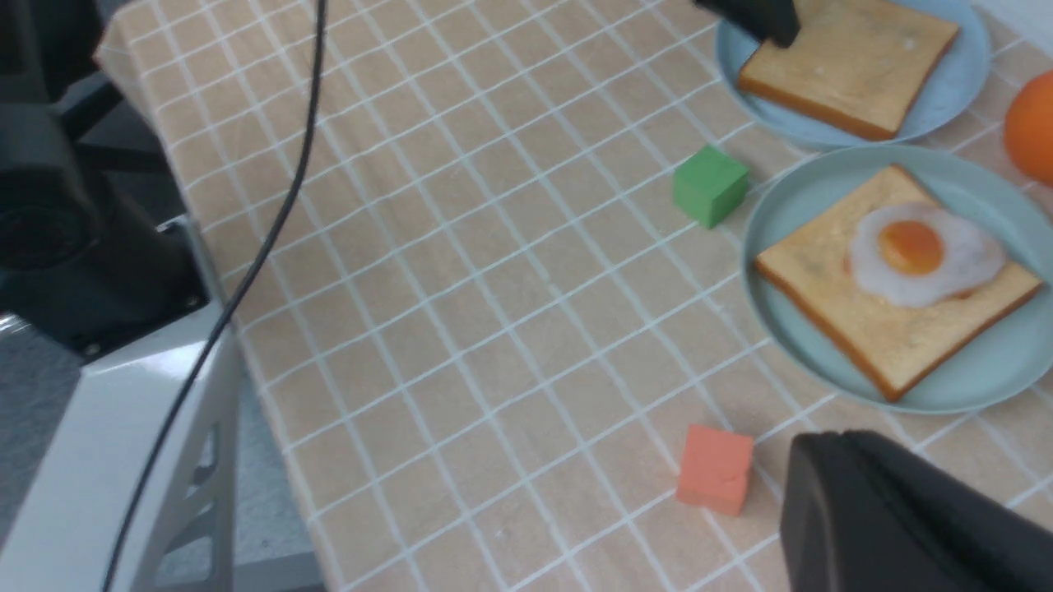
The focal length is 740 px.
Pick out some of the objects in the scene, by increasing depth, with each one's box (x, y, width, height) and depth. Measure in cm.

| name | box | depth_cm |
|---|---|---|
| red cube | [675, 425, 79, 91] | 39.5 |
| bread slice | [755, 165, 287, 237] | 42.9 |
| round plate | [741, 146, 312, 268] | 43.1 |
| fried egg | [848, 203, 158, 105] | 44.2 |
| green cube | [673, 146, 76, 83] | 48.0 |
| bread slice | [738, 0, 221, 141] | 51.2 |
| round plate | [716, 0, 275, 150] | 52.7 |

